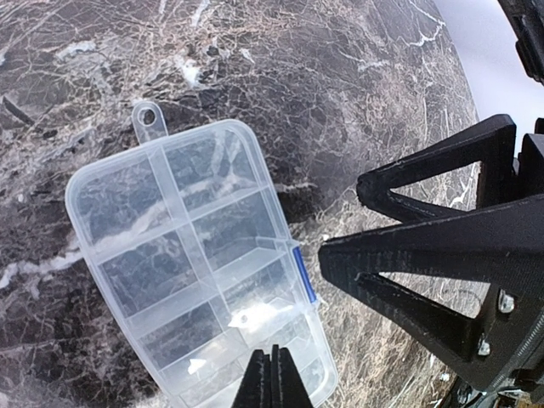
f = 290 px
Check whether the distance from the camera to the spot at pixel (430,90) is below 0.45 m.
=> yes
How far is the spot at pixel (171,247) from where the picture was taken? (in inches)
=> 4.0 in
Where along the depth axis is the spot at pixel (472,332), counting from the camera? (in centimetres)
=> 7.2 cm
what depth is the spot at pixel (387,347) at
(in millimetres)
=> 174 mm
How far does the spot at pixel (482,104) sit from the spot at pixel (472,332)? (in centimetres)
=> 42.4 cm
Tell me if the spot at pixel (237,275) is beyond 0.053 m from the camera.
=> yes
